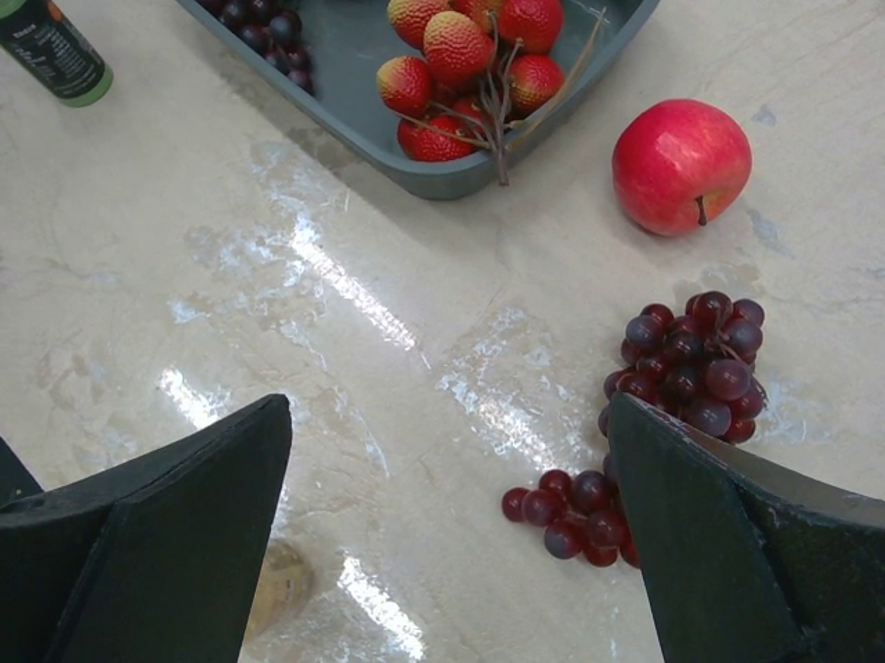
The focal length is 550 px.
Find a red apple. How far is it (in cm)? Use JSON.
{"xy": [681, 159], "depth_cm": 30.5}
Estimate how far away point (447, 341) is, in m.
0.356
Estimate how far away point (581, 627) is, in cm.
30.1
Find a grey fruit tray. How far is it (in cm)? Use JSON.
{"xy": [351, 40], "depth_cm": 43.3}
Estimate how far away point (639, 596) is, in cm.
30.4
